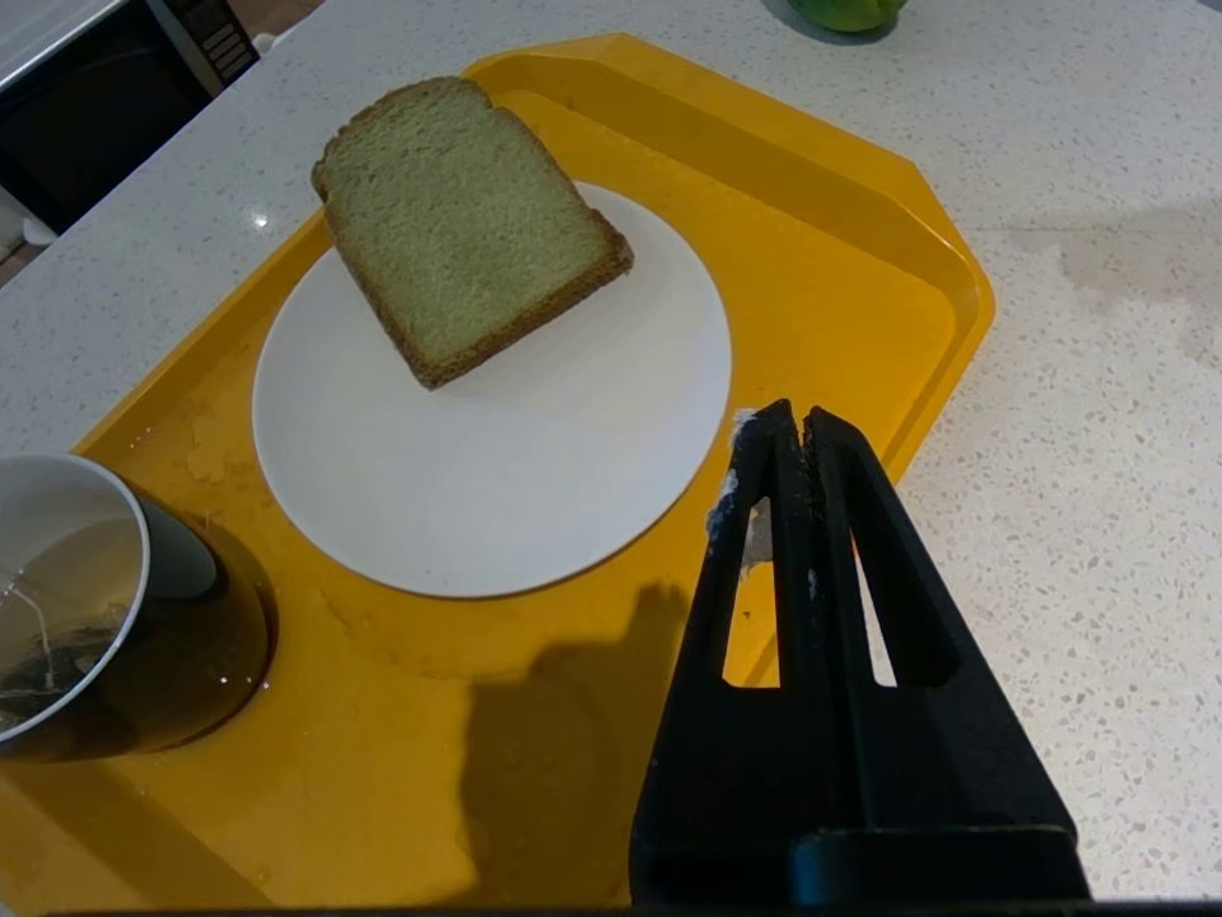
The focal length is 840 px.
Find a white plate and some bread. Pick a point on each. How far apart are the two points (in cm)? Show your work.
White plate: pixel (518, 484), depth ≈ 34.2 cm
Bread: pixel (461, 222), depth ≈ 35.9 cm
Gap across the image ≈ 11.6 cm
Depth gap = 35.9 − 34.2 = 1.7 cm
Straight-line distance = √(gap across the image² + depth gap²) = √(11.6² + 1.7²) = 11.7 cm
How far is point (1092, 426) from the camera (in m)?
0.358
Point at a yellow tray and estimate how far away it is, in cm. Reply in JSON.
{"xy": [824, 242], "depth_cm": 39.7}
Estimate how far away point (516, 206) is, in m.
0.362
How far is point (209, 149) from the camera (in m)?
0.422
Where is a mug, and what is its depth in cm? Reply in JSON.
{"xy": [49, 611], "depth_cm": 26.7}
